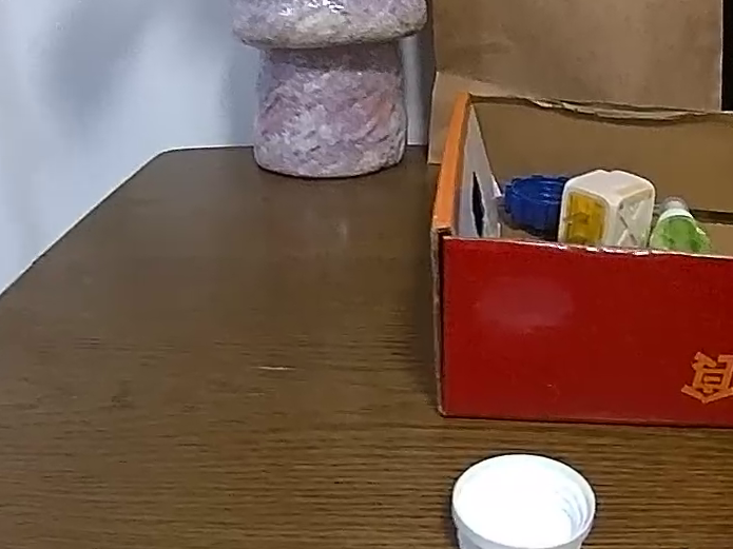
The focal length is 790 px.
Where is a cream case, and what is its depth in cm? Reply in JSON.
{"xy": [603, 207], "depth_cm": 37.2}
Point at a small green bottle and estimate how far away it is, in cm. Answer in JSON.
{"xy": [679, 223], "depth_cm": 36.7}
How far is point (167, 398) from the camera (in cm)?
29.9
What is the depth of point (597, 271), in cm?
24.4
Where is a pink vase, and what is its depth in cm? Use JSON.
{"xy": [322, 5], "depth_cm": 44.4}
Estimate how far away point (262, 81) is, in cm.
51.1
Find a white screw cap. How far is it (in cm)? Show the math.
Position in the image: (523, 517)
Opposite edges: (449, 517), (595, 517)
Apparent size = 595 − 449 = 146 px
True size ≈ 4.2 cm
Depth = focal length × true size / apparent size = 790 × 4.2 / 146 = 22.7 cm
